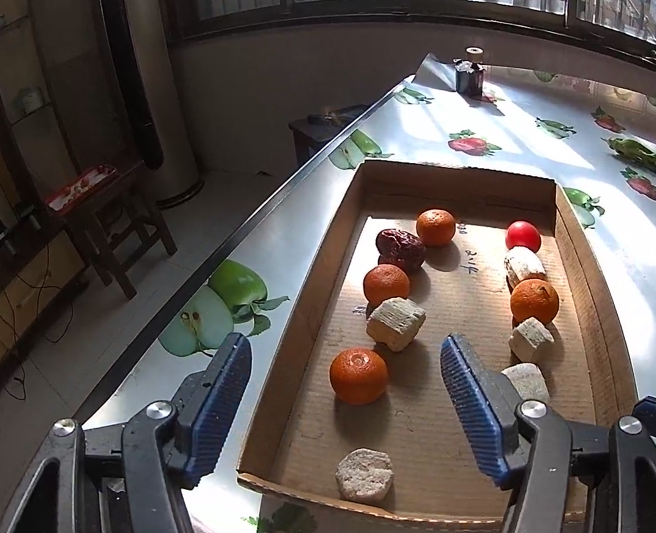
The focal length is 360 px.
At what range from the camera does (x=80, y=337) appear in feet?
3.915

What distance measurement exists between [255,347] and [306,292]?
54 millimetres

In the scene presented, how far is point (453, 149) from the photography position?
43.1 cm

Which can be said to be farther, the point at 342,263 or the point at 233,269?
the point at 342,263

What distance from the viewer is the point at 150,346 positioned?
218 millimetres

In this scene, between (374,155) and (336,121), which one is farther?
(336,121)

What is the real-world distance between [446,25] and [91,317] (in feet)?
6.094

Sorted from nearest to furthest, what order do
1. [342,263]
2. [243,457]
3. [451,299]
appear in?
[243,457]
[451,299]
[342,263]

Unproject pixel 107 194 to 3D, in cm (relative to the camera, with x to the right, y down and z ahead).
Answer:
(-83.7, -25.7, 113.5)

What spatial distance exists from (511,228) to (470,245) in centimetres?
4.0

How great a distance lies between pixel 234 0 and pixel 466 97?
1635mm

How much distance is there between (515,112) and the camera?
52.3cm

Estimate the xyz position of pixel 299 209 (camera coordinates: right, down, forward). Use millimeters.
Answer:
(-27, -52, 321)

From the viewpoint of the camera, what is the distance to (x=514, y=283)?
0.235 meters

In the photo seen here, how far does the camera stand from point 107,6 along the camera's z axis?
1.064 meters

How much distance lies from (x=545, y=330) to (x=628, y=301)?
12.2cm

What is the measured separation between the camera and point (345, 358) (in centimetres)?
19.5

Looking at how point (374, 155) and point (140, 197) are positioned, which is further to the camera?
point (140, 197)

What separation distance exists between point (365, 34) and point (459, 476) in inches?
58.24

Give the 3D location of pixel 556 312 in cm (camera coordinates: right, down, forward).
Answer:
(15.3, 3.3, 20.2)

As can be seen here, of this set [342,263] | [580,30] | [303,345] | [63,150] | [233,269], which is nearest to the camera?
[303,345]

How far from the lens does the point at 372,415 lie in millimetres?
192

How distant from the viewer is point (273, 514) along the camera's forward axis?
0.154 metres
